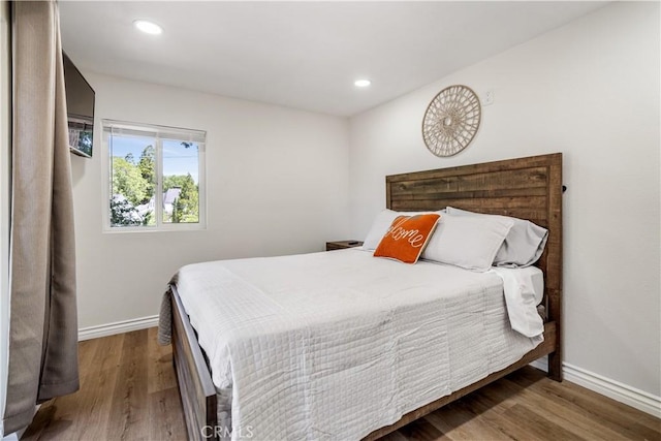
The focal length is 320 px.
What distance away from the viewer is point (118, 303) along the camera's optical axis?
287 cm

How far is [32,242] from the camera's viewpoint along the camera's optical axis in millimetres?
1393

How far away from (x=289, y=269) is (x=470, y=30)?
202cm

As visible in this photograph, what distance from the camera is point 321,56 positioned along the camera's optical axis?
2469 mm

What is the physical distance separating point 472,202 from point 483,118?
696 millimetres

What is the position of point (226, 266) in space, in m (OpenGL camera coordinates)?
(-0.70, -0.32, -2.14)

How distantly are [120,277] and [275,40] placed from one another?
2445mm

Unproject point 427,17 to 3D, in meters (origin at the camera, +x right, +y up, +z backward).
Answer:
(0.61, 1.28, -1.98)

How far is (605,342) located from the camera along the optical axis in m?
1.93

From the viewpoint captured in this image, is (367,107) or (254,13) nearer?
(254,13)

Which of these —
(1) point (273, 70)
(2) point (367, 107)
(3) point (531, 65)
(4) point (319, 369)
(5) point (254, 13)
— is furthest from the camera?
(2) point (367, 107)

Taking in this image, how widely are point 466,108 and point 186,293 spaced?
8.39 feet

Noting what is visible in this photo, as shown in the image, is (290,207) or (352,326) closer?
(352,326)

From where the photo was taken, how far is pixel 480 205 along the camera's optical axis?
2.52 meters

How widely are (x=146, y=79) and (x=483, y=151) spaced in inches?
119

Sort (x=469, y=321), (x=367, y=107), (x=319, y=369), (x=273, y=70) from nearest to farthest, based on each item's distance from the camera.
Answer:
(x=319, y=369) < (x=469, y=321) < (x=273, y=70) < (x=367, y=107)

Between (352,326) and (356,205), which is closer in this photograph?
(352,326)

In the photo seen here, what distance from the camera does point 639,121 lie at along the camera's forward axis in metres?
1.78

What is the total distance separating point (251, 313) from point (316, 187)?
9.33ft

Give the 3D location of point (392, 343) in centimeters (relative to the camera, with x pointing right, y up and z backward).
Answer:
(27, -52, -134)

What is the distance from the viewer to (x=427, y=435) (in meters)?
1.55

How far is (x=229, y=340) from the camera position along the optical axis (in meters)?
1.03

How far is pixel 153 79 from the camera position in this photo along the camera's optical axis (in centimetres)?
285
